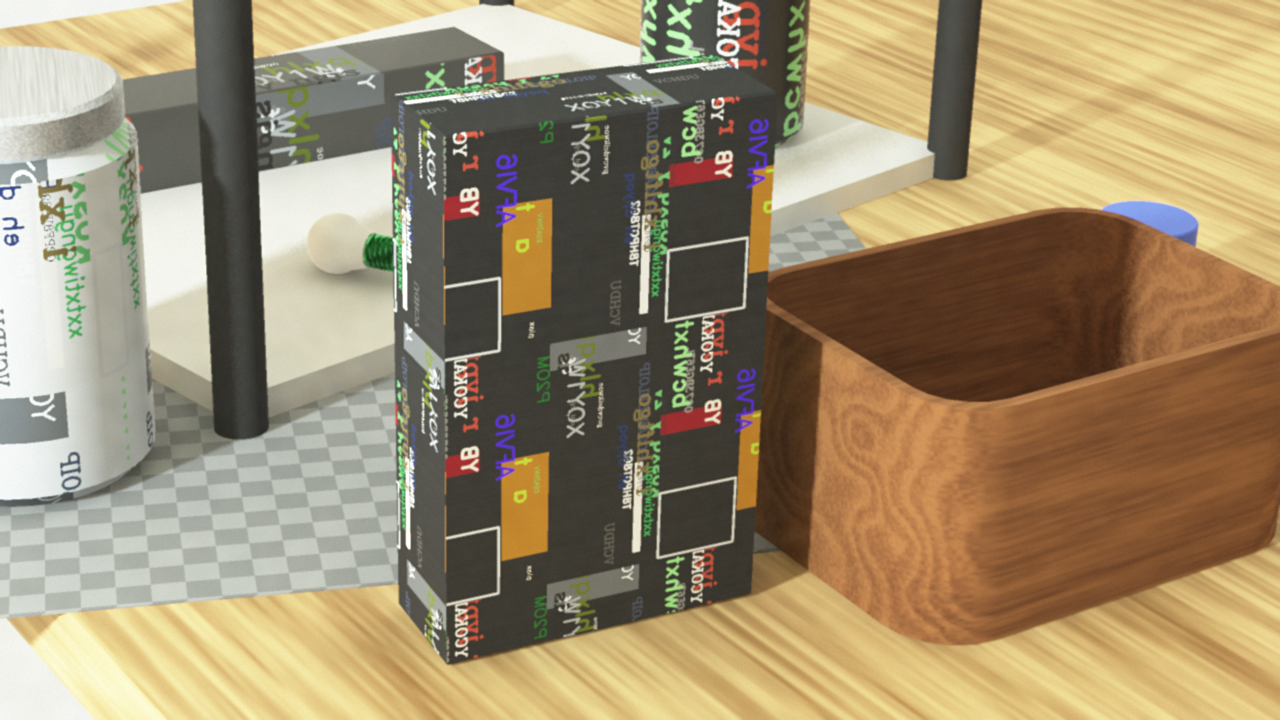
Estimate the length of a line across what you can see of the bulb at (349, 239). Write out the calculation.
Real span ≈ 2.2 cm
Edges: (349, 215), (349, 271)
Span in pixels = 271 - 215 = 56 px
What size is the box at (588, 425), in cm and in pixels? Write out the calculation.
Real span ≈ 17.1 cm
Edges: (583, 70), (592, 630)
Span in pixels = √((592 - 583)² + (630 - 70)²) = 560 px
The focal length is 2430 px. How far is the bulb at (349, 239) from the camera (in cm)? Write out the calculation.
Depth = focal length · real span / span in pixels = 2430 · 2.2 / 56 = 95.5 cm
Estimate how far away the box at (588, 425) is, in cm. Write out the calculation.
Depth = focal length · real span / span in pixels = 2430 · 17.1 / 560 = 74.2 cm
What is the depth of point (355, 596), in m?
0.760
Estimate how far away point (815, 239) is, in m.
1.044
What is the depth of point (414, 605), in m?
0.740
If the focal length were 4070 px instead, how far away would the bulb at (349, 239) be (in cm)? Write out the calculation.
Depth = focal length · real span / span in pixels = 4070 · 2.2 / 56 = 159.9 cm
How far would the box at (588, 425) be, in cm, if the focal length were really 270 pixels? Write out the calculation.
Depth = focal length · real span / span in pixels = 270 · 17.1 / 560 = 8.2 cm
